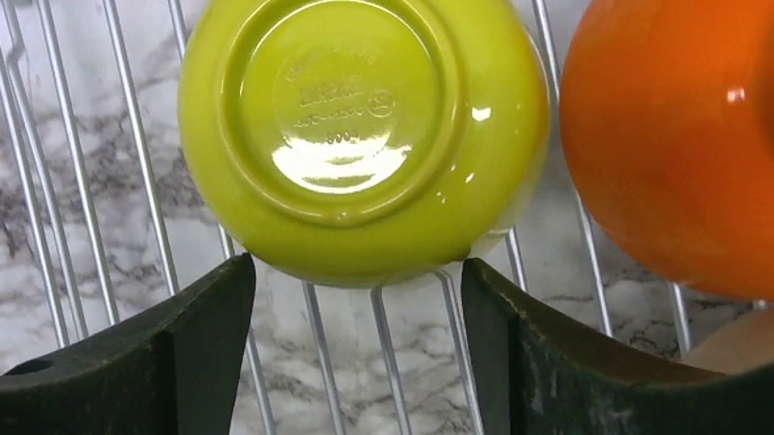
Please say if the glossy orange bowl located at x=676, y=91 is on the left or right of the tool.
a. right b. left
a
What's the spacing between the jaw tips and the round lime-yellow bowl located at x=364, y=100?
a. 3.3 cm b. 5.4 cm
b
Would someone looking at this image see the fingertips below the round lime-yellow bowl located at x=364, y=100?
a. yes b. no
a
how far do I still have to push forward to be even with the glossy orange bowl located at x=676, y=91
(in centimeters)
1.7 cm
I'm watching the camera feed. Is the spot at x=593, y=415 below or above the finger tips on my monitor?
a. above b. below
b
